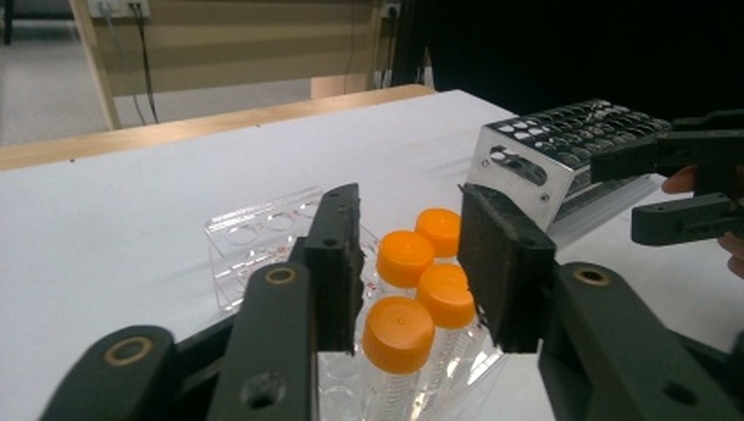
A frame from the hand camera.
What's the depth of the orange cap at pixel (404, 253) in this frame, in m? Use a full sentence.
The orange cap at pixel (404, 253) is at a depth of 0.138 metres.

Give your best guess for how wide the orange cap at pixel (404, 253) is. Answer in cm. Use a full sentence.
From the image, the width of the orange cap at pixel (404, 253) is estimated at 1.9 centimetres.

